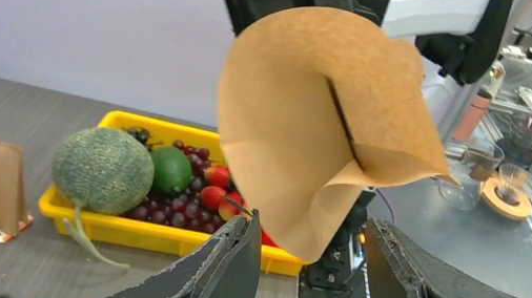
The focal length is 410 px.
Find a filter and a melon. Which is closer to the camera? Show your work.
Filter: at (321, 121), depth ≈ 19.1 cm
Melon: at (102, 169), depth ≈ 49.8 cm
Depths: 19.1 < 49.8
Answer: filter
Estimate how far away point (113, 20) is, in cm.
74.7
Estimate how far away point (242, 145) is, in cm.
17.9
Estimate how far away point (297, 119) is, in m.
0.19
